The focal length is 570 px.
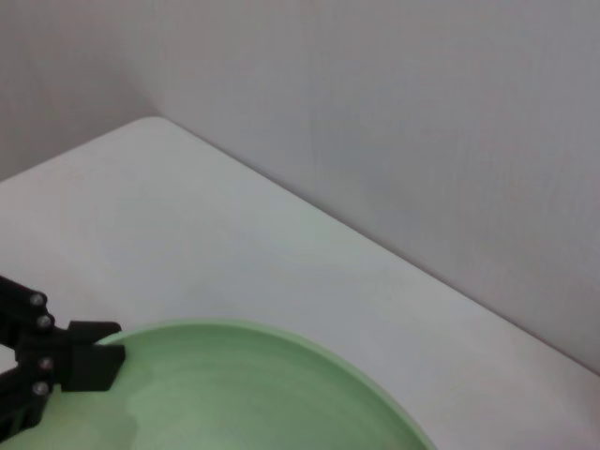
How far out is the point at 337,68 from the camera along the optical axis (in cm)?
44.5

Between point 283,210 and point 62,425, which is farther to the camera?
point 283,210

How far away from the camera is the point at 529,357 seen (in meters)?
0.439

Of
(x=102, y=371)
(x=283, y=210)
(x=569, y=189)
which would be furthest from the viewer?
(x=283, y=210)

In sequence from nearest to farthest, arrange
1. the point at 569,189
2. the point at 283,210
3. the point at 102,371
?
the point at 102,371
the point at 569,189
the point at 283,210

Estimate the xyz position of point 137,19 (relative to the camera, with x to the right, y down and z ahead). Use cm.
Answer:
(-17.4, -21.3, 58.9)

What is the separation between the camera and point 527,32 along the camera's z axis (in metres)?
0.330

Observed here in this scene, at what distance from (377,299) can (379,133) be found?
0.139 meters

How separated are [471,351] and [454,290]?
0.067 meters

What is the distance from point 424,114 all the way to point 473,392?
0.674ft

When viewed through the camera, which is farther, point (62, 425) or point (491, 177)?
point (491, 177)

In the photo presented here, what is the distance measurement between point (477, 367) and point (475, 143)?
0.168 m

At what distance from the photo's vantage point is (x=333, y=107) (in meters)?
0.473

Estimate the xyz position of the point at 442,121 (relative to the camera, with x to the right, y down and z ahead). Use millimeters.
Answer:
(97, -75, 407)

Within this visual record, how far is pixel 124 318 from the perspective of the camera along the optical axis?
0.468 m

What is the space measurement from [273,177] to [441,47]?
26.3cm

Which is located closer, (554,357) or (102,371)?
(102,371)

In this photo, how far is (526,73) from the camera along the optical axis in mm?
345

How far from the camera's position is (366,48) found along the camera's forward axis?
414 mm

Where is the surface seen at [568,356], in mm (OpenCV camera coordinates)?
(205, 102, 448)

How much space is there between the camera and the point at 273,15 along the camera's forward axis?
1.499 ft

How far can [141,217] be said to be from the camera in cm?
55.7

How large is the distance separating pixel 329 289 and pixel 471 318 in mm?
119
